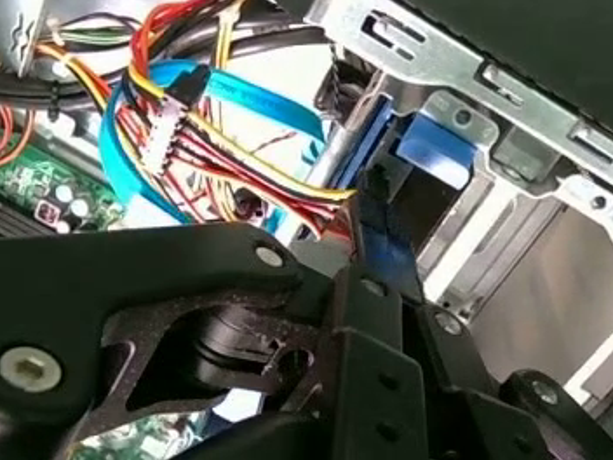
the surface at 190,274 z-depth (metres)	0.10
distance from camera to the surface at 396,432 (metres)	0.08
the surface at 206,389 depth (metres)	0.11
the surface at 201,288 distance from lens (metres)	0.10
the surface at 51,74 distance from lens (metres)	0.28
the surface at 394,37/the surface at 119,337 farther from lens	surface at 394,37
